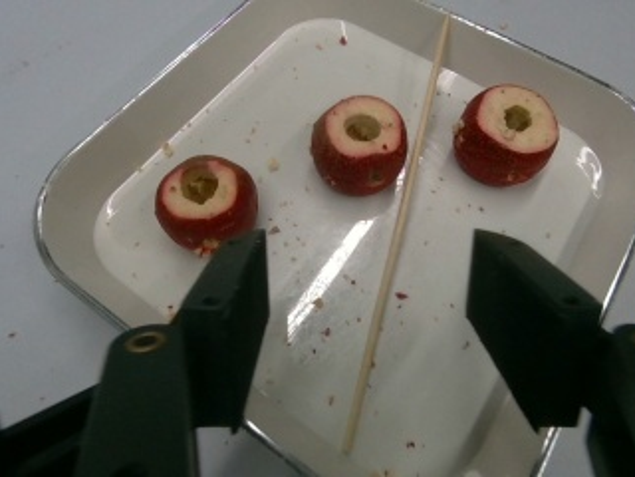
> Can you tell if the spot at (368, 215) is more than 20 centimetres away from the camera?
Nope.
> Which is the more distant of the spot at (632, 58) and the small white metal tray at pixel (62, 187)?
The spot at (632, 58).
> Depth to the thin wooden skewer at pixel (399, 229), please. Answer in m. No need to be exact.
About 0.14 metres.
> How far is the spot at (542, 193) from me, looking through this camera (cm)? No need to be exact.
About 14 centimetres.
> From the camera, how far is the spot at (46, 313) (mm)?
About 128 millimetres.
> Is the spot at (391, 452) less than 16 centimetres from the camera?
Yep.
